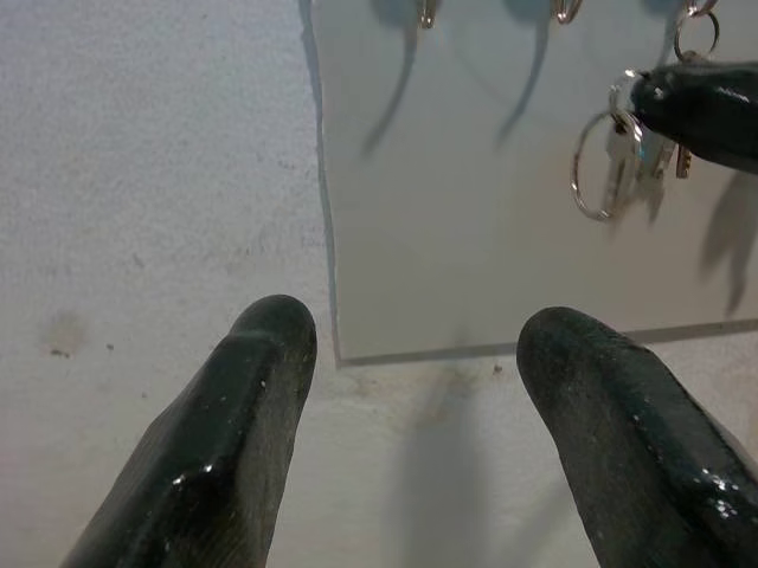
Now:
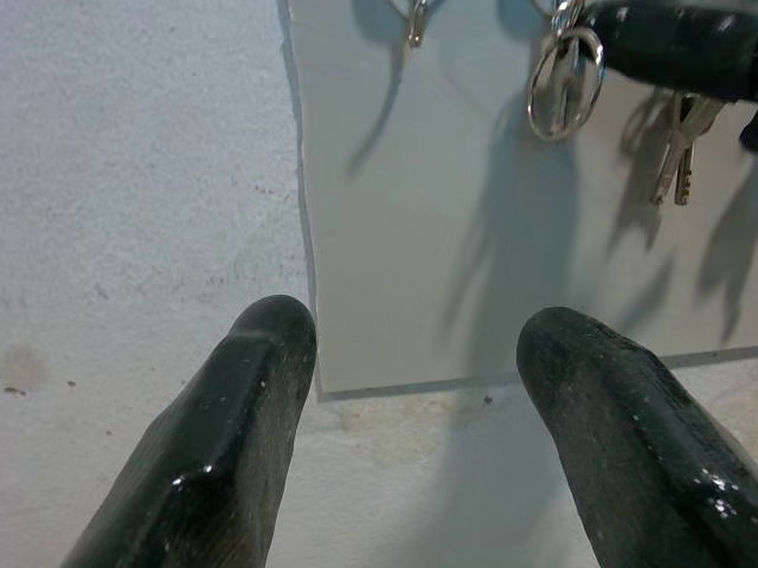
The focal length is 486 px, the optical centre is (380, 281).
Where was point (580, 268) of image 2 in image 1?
[586, 239]
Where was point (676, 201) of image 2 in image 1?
[678, 174]
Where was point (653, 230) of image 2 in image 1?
[656, 203]
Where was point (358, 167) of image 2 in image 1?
[374, 143]
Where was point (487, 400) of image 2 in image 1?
[497, 369]
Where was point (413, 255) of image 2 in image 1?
[426, 226]
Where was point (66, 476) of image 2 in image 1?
[105, 435]
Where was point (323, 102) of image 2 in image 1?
[342, 82]
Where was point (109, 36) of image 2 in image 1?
[147, 23]
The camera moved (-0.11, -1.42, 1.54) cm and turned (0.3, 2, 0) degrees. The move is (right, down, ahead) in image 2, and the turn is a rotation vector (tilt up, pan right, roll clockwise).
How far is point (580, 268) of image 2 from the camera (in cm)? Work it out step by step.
Match in image 1: (586, 239)
Lens distortion: small
Corrected for the turn = (586, 239) rotated by (-0.3, -2, 0) degrees = (566, 242)
Disparity in y = 242 - 268 = -26 px
Pixels from centre = 242 - 281 = -39 px
Depth = (focal length * move down - pixels from centre * move ahead) / disparity = (486 * (-1.42) - (-39) * 1.54) / (-26) = (-690.12 - (-60.06)) / (-26) = -630.06 / (-26) = 24.2 cm
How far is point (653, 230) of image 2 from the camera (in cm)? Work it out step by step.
Match in image 1: (656, 203)
Lens distortion: small
Corrected for the turn = (656, 203) rotated by (-0.3, -2, 0) degrees = (634, 207)
Disparity in y = 207 - 230 = -23 px
Pixels from centre = 207 - 281 = -74 px
Depth = (focal length * move down - pixels from centre * move ahead) / disparity = (486 * (-1.42) - (-74) * 1.54) / (-23) = (-690.12 - (-113.96)) / (-23) = -576.16 / (-23) = 25.1 cm
